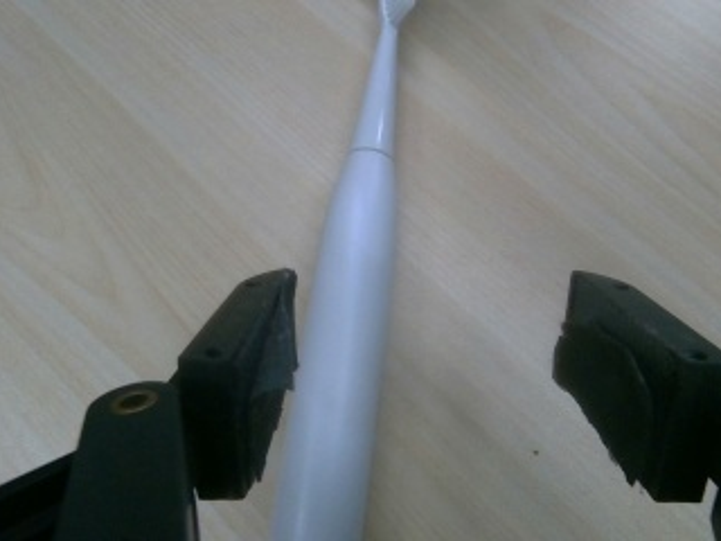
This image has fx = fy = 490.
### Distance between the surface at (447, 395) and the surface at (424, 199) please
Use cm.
6.9

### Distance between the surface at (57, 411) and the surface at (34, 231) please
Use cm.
6.5

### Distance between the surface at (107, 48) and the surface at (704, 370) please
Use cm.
22.4

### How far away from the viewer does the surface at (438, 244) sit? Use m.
0.171

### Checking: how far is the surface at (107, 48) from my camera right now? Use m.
0.199

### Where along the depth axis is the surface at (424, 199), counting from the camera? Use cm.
17.6

